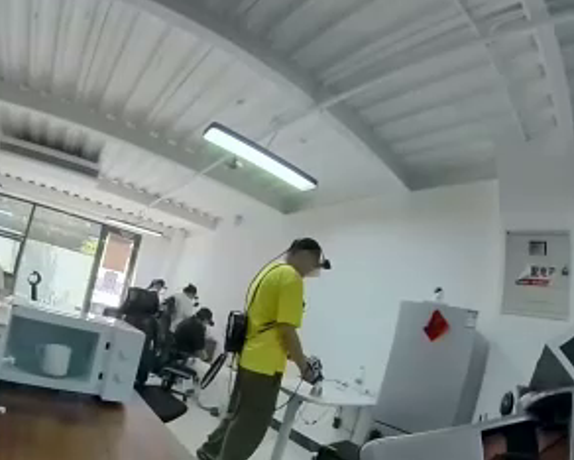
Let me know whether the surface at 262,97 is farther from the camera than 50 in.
Yep.

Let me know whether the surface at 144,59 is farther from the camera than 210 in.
Nope.

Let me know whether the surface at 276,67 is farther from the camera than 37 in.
Yep.

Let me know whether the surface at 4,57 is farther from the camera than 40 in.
Yep.

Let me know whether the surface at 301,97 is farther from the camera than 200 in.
Nope.

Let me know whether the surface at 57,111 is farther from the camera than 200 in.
Nope.

